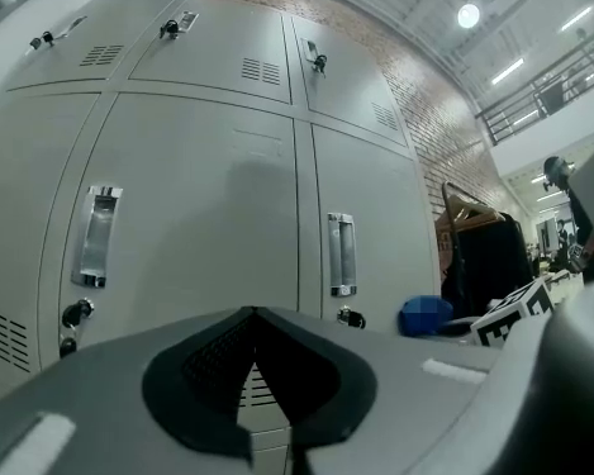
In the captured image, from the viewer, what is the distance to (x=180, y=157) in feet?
0.585

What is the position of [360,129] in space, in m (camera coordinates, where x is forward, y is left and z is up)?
(0.327, -0.125, 0.196)

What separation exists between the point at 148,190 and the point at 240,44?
1.102ft

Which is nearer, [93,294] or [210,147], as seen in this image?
[93,294]

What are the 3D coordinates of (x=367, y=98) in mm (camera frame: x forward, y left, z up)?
(372, -176, 310)

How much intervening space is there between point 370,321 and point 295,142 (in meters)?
0.270

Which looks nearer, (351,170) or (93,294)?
(93,294)

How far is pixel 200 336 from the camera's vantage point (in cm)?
7.0

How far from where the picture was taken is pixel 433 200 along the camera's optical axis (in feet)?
4.602

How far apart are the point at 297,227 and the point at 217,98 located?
213mm

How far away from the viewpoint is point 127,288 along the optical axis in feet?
0.455

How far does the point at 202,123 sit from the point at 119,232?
165mm

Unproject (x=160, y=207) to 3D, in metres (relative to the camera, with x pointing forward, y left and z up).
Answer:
(0.163, 0.140, 0.030)

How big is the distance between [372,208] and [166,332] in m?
0.300

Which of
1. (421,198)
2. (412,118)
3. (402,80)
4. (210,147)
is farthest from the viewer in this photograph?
(402,80)

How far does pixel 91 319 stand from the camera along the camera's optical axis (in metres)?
0.116

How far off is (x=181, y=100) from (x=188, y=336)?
0.276 metres

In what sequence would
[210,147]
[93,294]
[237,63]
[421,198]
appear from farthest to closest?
[421,198], [237,63], [210,147], [93,294]

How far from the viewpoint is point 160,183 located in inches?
6.51

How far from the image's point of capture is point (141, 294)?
14.4 cm

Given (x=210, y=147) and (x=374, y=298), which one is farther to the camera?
(x=374, y=298)

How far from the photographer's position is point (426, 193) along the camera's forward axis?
387mm

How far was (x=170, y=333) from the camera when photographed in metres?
0.067
